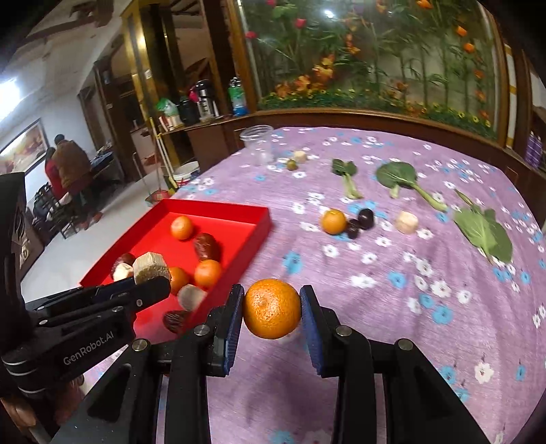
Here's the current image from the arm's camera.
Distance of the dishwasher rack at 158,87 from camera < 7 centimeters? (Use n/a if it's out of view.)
n/a
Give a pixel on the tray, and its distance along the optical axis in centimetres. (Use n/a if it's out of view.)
218,207, 32 centimeters
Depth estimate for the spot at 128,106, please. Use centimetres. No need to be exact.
315 centimeters
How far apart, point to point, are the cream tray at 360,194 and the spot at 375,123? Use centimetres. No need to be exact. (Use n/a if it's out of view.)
n/a
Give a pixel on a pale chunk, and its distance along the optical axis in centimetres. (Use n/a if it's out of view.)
407,222, 23 centimeters
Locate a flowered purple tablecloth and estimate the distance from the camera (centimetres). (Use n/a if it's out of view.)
392,324, 16 centimeters
